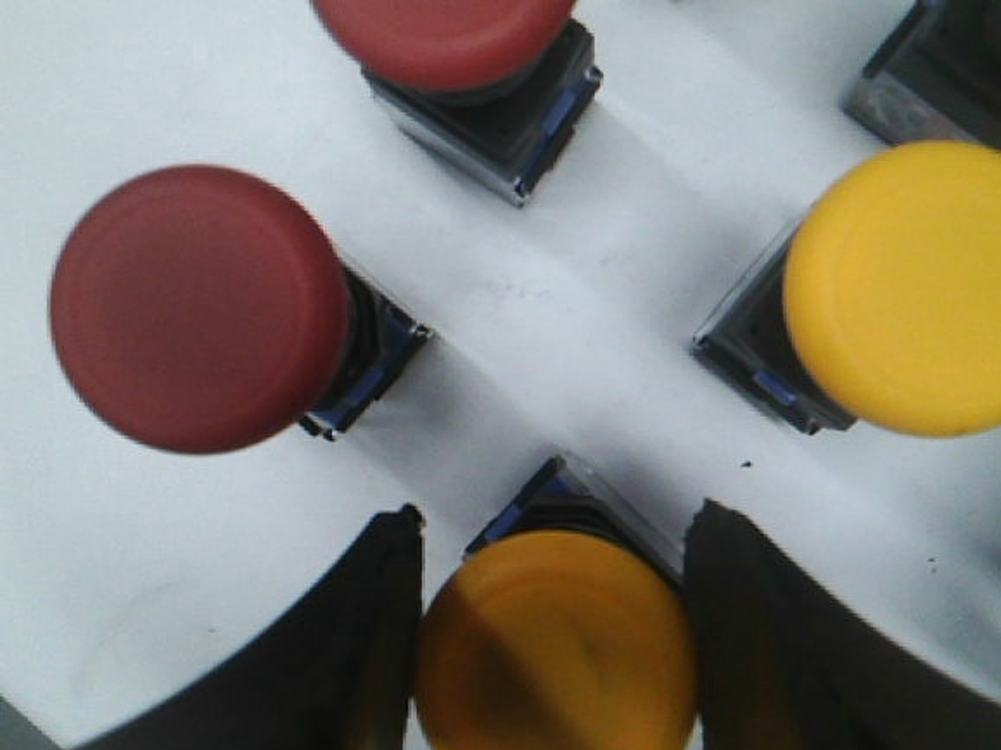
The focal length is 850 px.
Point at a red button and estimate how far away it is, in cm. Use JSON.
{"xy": [201, 301], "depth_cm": 11.0}
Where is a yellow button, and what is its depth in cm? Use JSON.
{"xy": [939, 275], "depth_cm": 10.7}
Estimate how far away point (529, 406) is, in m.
0.184
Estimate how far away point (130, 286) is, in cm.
11.0
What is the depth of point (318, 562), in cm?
18.5
